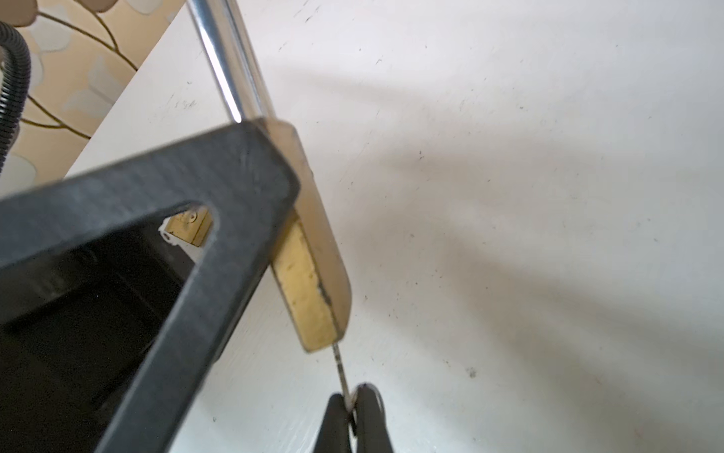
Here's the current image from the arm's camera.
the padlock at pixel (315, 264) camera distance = 0.07m
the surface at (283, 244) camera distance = 0.06m
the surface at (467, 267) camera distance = 0.20m
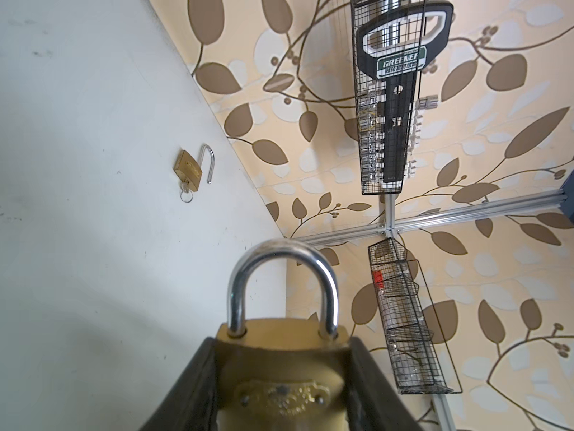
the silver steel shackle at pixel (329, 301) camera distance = 0.08m
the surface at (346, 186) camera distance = 0.80m
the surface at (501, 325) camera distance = 0.67m
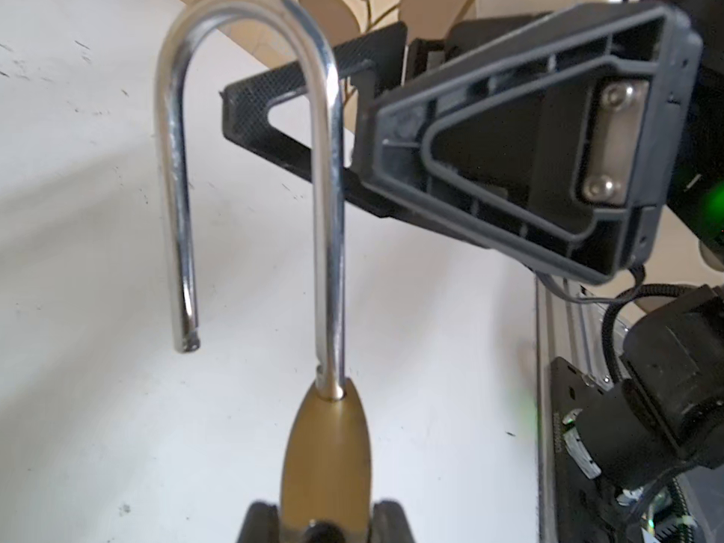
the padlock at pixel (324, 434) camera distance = 0.10m
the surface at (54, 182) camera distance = 0.31m
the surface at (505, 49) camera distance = 0.11m
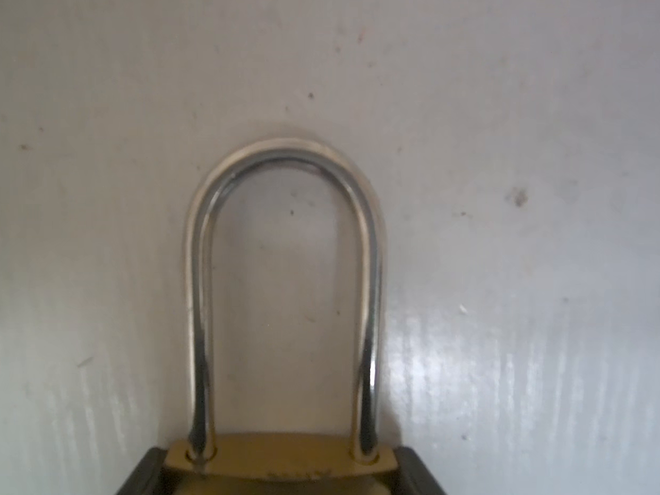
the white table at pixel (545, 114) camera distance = 0.09m
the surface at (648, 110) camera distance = 0.09m
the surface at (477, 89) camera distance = 0.08m
